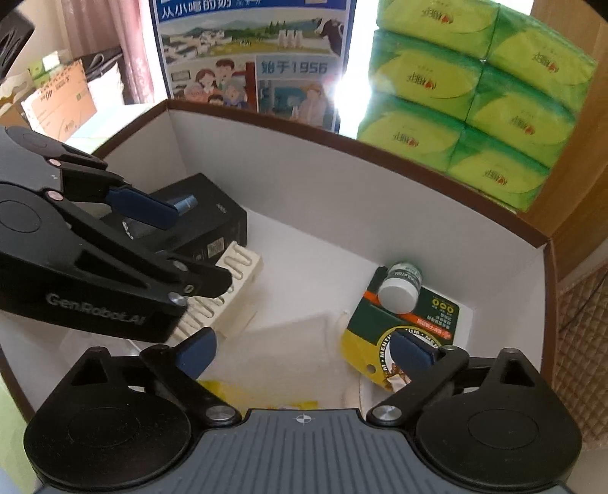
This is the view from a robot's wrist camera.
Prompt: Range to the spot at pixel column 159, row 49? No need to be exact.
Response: approximately 9 in

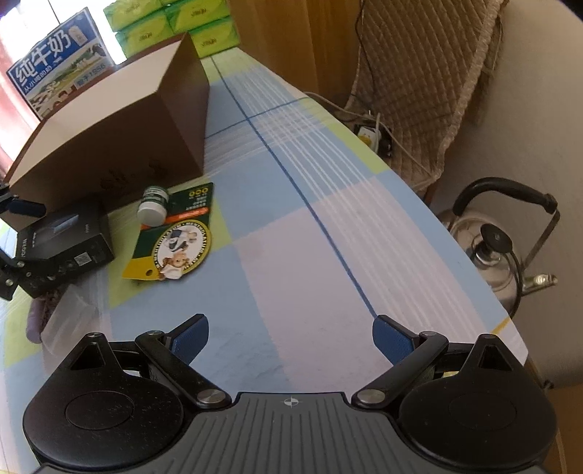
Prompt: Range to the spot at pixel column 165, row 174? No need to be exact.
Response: approximately 11 in

